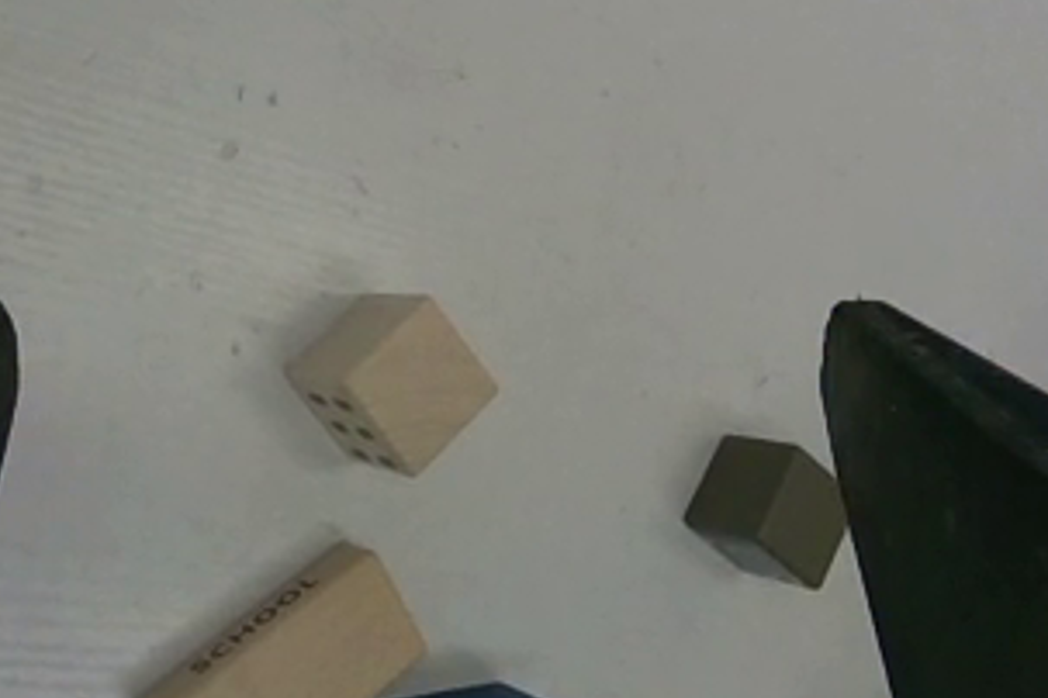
Is the tan cube at <392, 378> narrow enough to fit between gripper fingers that open to 3.3 inches?
Options: Yes | No
Answer: Yes
Which horizontal direction should the long tan block at <268, 689> be moved so that it is in the centre of the image, not off to one side?
Options: left | right
Answer: right
Picture-wise, is the long tan block at <268, 689> up or down from the tan cube at <392, 378>?
Options: up | down
Answer: down
